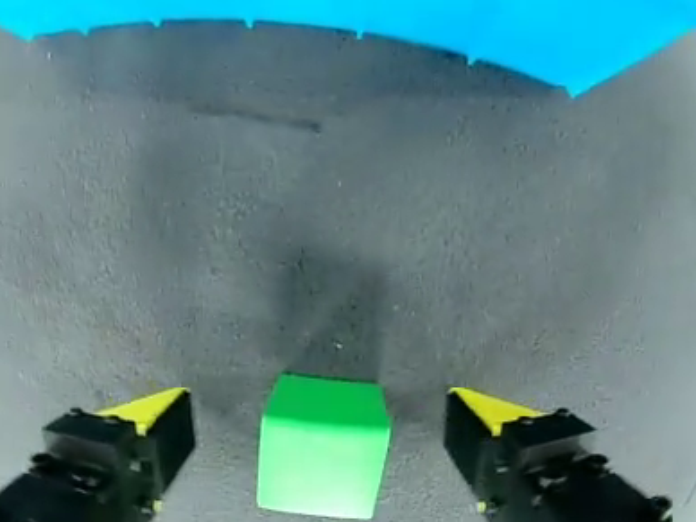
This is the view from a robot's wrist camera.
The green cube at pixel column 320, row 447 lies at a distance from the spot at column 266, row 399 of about 0.033 meters.
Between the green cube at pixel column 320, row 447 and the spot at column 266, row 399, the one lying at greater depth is the spot at column 266, row 399.
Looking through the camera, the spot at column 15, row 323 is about 0.100 meters away.
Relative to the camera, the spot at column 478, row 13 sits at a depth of 0.075 meters.
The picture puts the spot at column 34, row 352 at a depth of 0.101 meters.
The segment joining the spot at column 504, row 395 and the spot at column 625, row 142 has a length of 0.092 meters.
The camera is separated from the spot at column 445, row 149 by 0.098 meters.
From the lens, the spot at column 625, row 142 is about 0.097 meters away.
